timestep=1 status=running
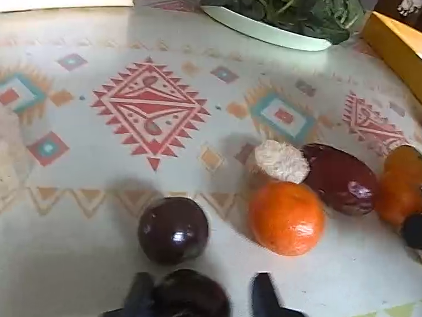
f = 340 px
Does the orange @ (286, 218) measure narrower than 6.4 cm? yes
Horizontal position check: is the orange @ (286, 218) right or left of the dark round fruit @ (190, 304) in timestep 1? right
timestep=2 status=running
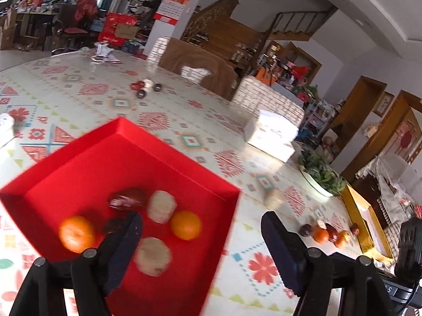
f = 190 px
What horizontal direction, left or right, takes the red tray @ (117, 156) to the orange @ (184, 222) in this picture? right
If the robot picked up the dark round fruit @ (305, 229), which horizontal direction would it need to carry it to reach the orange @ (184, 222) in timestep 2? left
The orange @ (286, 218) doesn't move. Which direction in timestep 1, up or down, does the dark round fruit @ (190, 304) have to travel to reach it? up
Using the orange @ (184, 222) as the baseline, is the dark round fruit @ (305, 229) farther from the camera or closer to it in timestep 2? farther
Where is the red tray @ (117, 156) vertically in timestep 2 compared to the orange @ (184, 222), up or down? up
